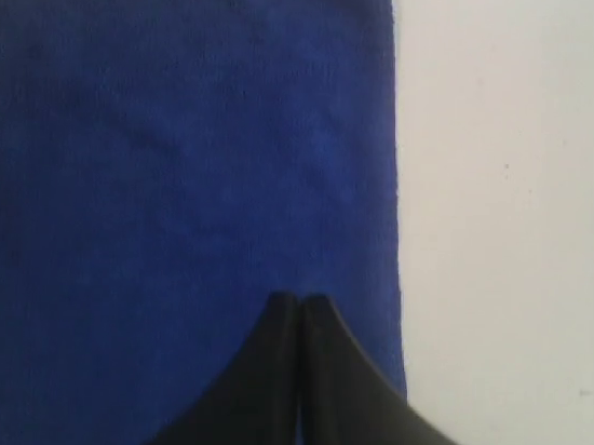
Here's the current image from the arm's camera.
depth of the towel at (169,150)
8.6 inches
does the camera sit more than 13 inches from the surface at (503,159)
No
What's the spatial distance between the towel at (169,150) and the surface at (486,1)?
5.8 inches
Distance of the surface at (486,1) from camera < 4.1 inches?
No
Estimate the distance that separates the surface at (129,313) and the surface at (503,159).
6.7 inches
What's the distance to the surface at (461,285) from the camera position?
9.1 inches
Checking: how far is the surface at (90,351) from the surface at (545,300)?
7.6 inches
